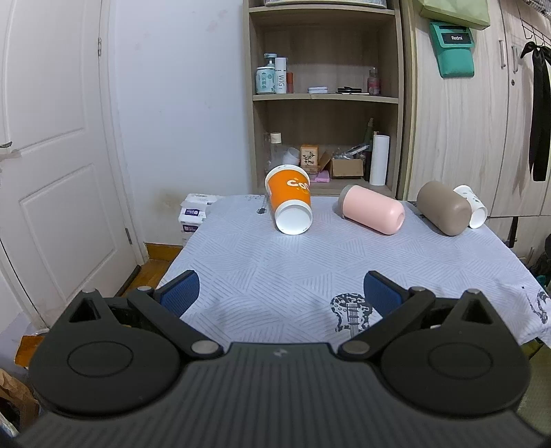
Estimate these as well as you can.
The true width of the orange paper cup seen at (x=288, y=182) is 6.8 cm.
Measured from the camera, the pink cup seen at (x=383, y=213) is 39.5 cm away.
